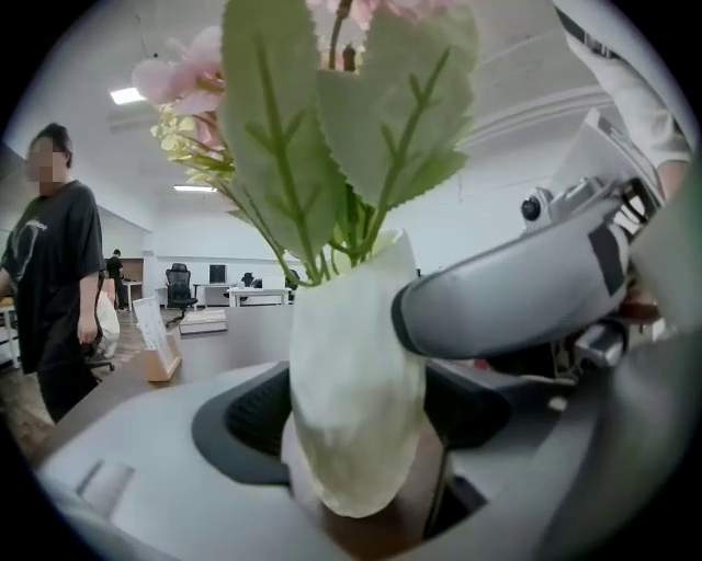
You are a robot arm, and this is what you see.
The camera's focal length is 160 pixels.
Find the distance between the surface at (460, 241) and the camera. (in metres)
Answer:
2.098
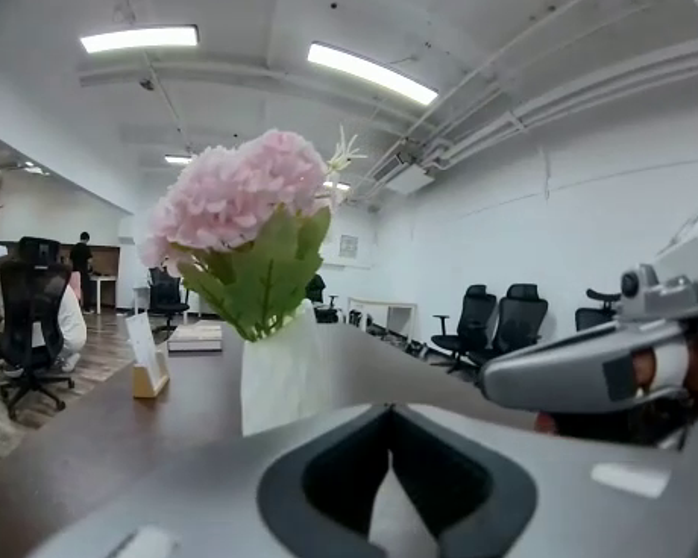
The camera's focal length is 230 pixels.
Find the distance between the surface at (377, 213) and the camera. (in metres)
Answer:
5.764
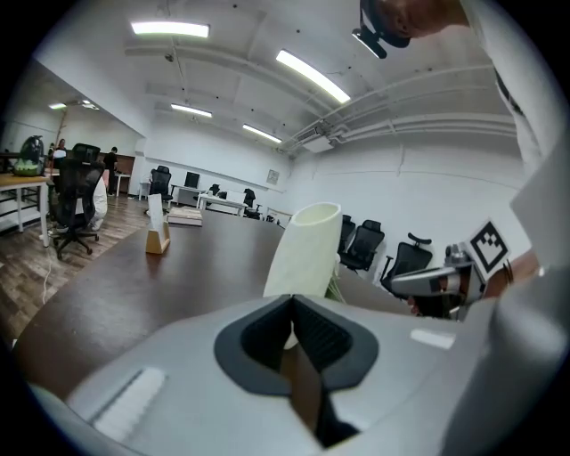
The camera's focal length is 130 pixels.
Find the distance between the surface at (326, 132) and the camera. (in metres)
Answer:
2.912
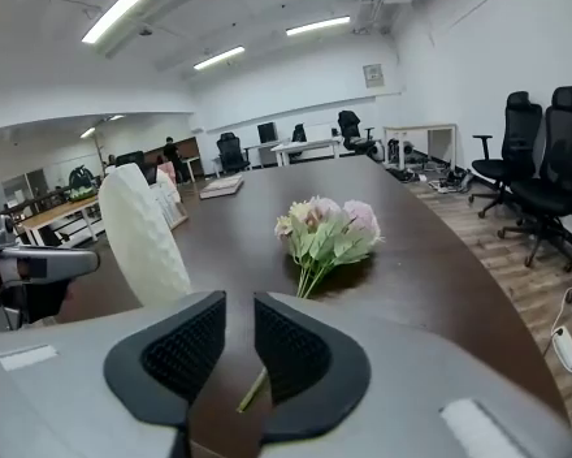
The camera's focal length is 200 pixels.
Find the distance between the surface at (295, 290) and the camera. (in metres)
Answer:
0.273
